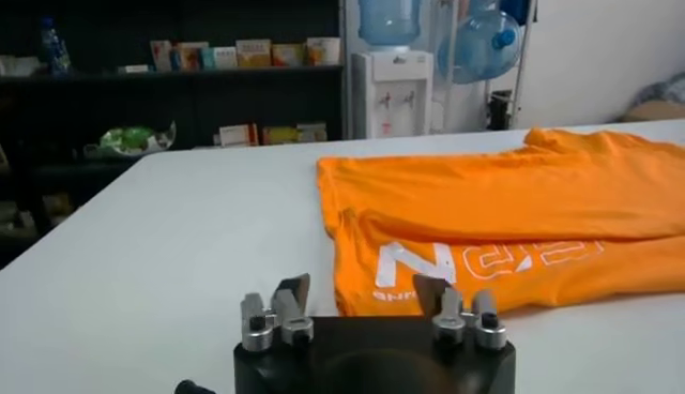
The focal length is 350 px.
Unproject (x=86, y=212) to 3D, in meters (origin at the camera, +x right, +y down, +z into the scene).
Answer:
(-0.288, 0.013, 0.386)

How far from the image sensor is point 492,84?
1.916 metres

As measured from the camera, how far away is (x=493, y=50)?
1415 millimetres

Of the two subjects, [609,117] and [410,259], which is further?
[609,117]

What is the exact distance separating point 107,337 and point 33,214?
1.778 meters

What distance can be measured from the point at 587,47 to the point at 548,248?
220.4 cm

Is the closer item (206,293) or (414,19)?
(206,293)

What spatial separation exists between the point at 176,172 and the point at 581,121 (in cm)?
238.3

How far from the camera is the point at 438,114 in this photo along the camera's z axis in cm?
194.2

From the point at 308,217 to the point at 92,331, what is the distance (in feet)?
0.642

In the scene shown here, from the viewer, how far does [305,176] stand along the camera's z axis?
462mm

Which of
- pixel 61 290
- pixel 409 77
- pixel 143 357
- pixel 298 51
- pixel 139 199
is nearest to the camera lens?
pixel 143 357

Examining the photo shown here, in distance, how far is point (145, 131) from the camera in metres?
1.562

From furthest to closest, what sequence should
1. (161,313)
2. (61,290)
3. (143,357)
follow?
1. (61,290)
2. (161,313)
3. (143,357)

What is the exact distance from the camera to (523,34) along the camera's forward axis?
150.9cm

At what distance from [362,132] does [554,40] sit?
48.46 inches

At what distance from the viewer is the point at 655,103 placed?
199.8 centimetres

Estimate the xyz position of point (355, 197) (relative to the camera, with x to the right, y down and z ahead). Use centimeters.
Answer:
(1.1, -0.3, 39.7)

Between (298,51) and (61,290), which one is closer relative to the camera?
(61,290)

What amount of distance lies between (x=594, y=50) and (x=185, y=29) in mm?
2153

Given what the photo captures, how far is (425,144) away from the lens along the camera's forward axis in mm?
573

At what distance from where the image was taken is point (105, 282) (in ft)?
0.893

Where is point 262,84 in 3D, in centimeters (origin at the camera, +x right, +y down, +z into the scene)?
(-40.5, -56.7, 171.5)
